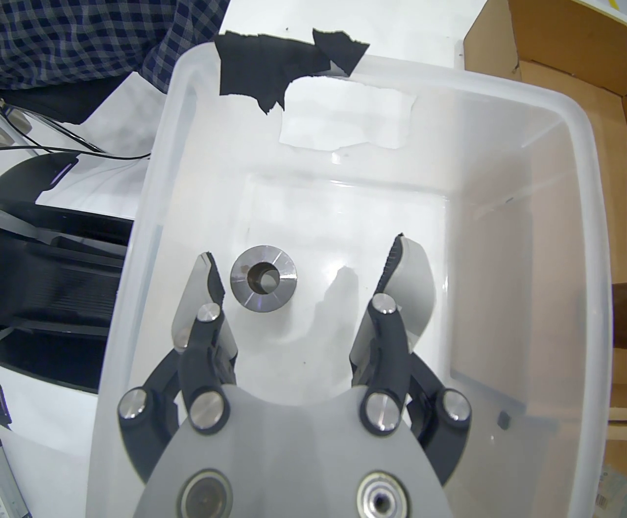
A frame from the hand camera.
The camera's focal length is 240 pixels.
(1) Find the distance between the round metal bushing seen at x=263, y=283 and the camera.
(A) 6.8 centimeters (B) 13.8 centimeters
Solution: B
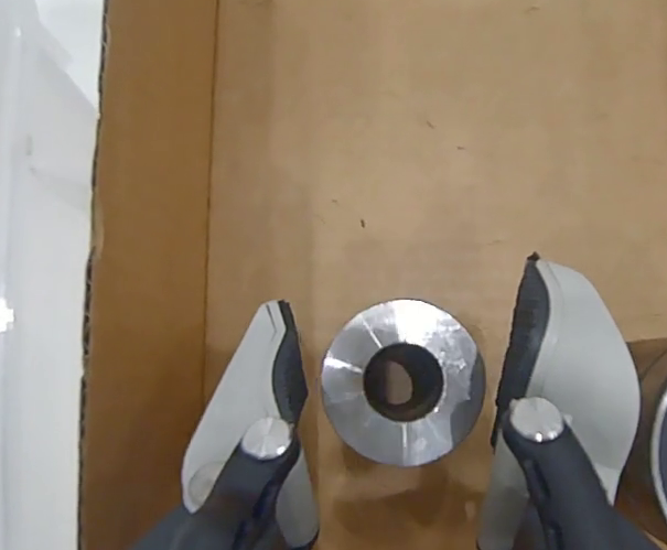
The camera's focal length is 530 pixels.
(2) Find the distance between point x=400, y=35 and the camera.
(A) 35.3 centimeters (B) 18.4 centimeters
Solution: B
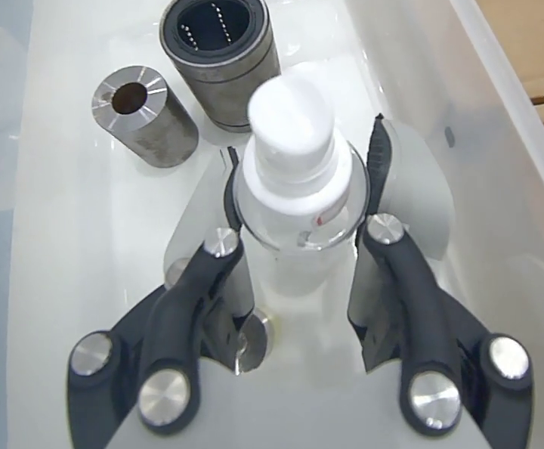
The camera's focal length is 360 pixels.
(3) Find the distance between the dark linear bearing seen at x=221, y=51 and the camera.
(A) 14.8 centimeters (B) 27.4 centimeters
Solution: A
